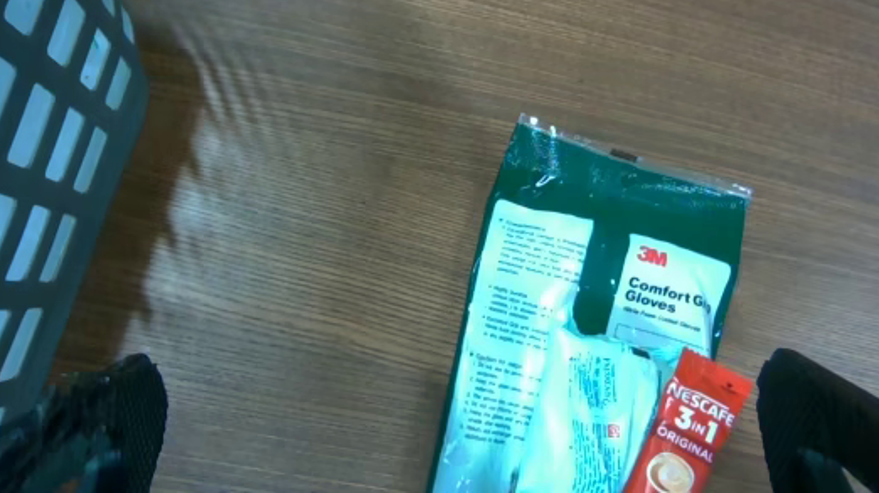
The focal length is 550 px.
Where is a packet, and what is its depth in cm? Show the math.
Pixel: (706, 392)
Opposite edges: (655, 420), (717, 450)
Size in the image = sqrt((717 - 655)**2 + (450 - 420)**2) = 69 px
True size ~ 2.8 cm
Distance = focal length * true size / size in the image = 550 * 2.8 / 69 = 22.3 cm
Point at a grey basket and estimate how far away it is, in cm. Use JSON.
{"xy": [41, 83], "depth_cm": 17.6}
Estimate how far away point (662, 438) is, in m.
0.229
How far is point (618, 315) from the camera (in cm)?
27.6
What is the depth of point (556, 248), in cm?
27.9
